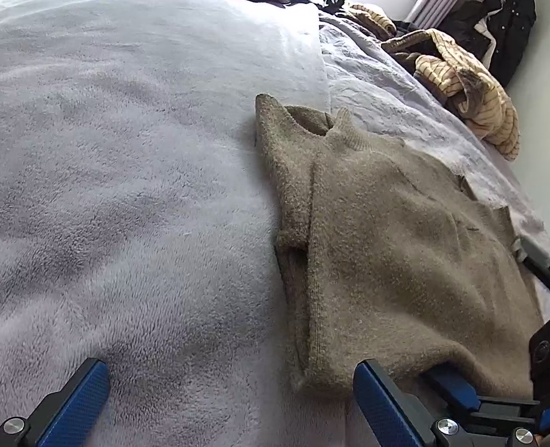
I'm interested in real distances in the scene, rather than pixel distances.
range the spot at (x=241, y=28) to the spot at (x=57, y=395):
46.4 cm
the spot at (x=329, y=67) observed depth:
44.8 cm
the spot at (x=257, y=158) observed depth:
23.3 cm
real distance the spot at (x=301, y=160) to the spot at (x=329, y=67):
30.6 cm
farther item, the spot at (x=327, y=394) vs the spot at (x=115, y=58):
the spot at (x=115, y=58)
